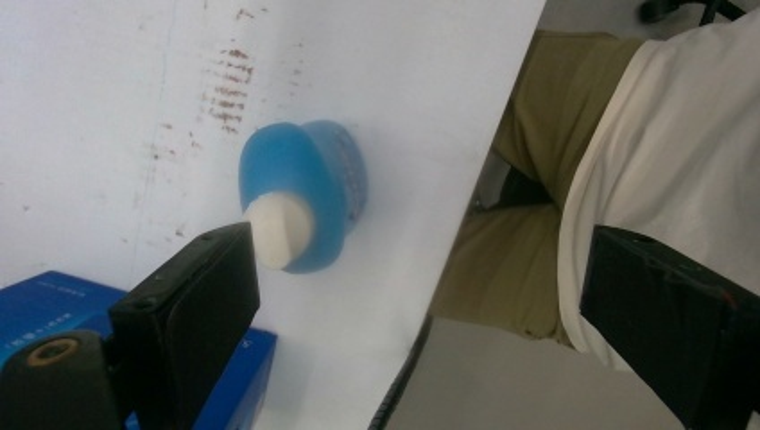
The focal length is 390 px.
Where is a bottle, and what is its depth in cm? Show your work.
Pixel: (302, 163)
Endpoints: (300, 125), (307, 272)
Span in the image = sqrt((307 - 300)^2 + (272 - 125)^2) = 147 px
Actual span: about 7.9 cm
Distance from the camera = focal length * actual span / span in the image = 390 * 7.9 / 147 = 21.0 cm
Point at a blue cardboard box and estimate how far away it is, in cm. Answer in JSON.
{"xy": [54, 303], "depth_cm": 35.1}
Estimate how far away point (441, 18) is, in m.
0.330
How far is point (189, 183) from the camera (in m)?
0.372
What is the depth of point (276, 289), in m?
0.393
